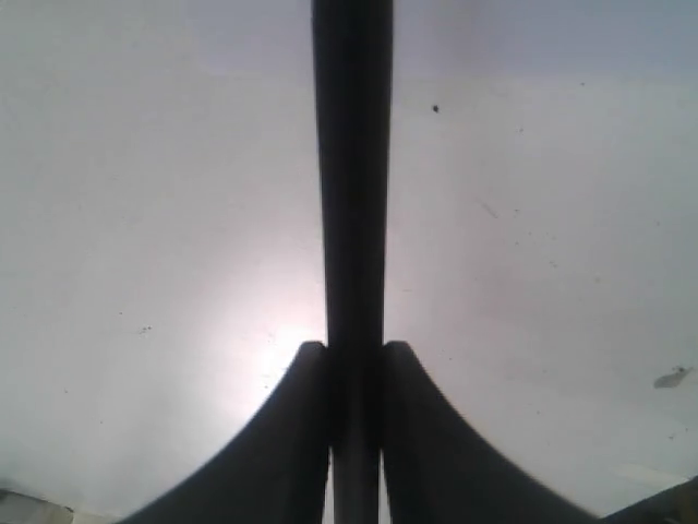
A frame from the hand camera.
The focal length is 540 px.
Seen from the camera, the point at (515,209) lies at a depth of 16.5 cm.
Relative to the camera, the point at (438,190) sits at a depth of 16.6 cm.
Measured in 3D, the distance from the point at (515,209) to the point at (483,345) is 8.0 cm.
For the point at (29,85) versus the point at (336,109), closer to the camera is the point at (336,109).
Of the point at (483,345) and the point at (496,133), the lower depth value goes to the point at (496,133).
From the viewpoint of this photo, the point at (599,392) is 23.4 cm away.
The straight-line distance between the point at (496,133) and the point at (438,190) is 2.7 cm.
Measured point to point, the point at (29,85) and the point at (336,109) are 13.3 cm apart.
